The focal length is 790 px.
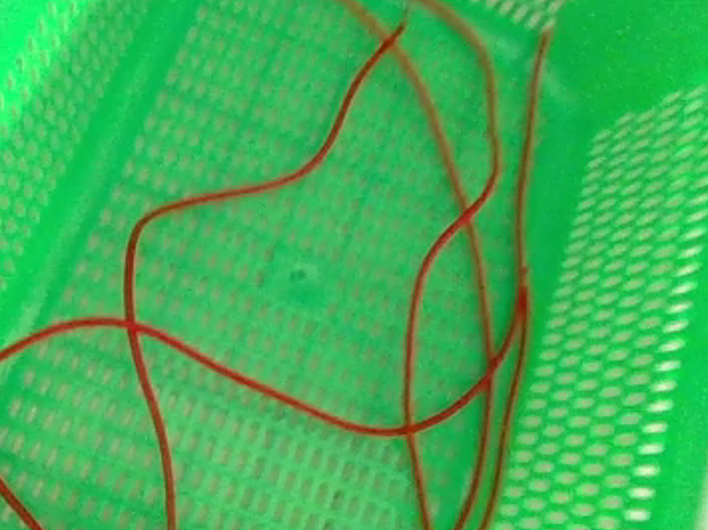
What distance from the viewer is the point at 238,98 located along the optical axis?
0.337 metres

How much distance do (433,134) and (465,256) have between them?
0.188ft

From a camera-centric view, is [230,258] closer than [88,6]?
No

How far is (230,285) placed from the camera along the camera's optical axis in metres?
0.312

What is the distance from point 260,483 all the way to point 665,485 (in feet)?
0.456

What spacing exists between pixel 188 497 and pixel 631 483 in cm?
15.3

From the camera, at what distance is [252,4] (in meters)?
0.351

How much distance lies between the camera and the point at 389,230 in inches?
13.41

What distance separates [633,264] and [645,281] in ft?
0.040

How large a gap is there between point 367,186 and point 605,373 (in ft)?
0.401

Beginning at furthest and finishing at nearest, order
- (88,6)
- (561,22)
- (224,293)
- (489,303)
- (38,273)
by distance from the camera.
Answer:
(561,22), (489,303), (224,293), (38,273), (88,6)

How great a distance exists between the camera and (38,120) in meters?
0.256

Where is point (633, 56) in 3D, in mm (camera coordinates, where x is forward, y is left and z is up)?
(360, -121, 91)

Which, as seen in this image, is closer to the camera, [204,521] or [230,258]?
[204,521]

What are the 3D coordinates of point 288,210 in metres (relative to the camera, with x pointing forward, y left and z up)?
(0.329, 0.028, 0.023)

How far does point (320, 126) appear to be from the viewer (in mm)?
345

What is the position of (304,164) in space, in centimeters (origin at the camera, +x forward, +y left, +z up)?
(33.7, 2.2, 4.3)

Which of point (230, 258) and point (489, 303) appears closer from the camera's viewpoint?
point (230, 258)

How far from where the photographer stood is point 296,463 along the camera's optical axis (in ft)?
0.986

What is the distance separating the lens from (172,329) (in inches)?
11.81

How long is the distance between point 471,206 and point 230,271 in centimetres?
11.3

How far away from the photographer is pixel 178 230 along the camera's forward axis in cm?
31.2

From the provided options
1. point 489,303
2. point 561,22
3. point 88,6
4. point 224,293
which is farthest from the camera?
point 561,22
